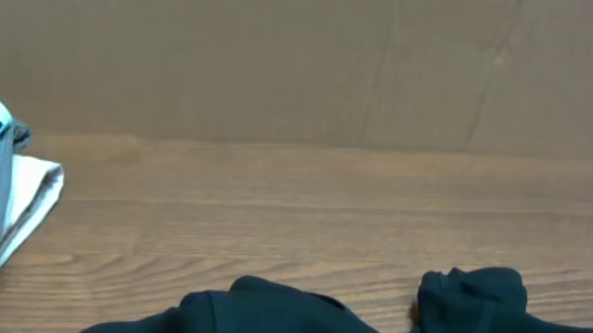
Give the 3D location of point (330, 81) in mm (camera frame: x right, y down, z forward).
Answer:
(39, -101, 600)

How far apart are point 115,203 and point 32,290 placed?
0.435ft

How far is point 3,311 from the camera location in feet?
0.99

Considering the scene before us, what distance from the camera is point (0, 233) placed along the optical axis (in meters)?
0.31

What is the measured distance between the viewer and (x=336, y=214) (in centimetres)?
48.6

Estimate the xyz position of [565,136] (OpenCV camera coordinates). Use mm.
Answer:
(355, -38, 695)

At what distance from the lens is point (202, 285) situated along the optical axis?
0.36 meters

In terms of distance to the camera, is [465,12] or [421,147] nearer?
[465,12]

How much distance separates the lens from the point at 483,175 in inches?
24.25

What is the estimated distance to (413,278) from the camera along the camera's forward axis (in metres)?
0.41

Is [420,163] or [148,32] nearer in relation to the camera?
[148,32]

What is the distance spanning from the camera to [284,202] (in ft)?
1.62

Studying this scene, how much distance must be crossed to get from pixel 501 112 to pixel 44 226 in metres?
0.56

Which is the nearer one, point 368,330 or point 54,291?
point 368,330

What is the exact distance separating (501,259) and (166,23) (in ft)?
1.36

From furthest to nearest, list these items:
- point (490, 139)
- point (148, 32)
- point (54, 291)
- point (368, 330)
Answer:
point (490, 139) > point (148, 32) > point (54, 291) > point (368, 330)

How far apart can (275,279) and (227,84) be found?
28.2 cm

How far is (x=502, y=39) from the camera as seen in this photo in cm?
61.3

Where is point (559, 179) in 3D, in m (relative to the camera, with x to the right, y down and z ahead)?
(0.320, 0.018, 0.636)

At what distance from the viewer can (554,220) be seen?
0.54 meters

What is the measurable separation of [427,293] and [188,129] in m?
0.36

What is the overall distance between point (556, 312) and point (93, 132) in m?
0.51

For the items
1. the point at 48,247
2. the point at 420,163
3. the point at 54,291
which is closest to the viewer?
the point at 54,291
